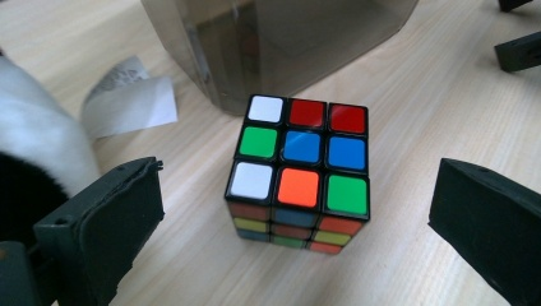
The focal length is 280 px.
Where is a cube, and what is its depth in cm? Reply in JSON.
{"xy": [300, 172], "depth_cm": 11.1}
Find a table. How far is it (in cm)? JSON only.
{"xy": [414, 115], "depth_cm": 19.9}
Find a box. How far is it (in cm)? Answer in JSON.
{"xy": [281, 43], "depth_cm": 15.6}
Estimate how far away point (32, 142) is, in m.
0.117
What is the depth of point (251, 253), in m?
0.151
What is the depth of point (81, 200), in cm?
6.5
